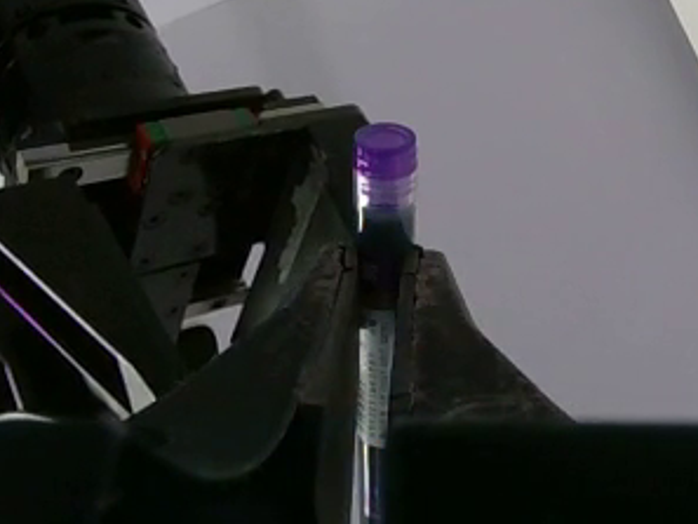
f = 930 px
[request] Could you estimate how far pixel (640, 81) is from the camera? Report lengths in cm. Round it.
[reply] Looks like 79 centimeters.
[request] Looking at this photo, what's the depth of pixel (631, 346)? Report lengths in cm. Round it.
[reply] Depth: 75 centimeters.
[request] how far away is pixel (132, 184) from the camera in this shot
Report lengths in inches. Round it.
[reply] Its depth is about 9 inches.
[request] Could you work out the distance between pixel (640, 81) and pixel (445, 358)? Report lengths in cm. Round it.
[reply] My estimate is 76 centimeters.
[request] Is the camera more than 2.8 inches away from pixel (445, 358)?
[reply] yes
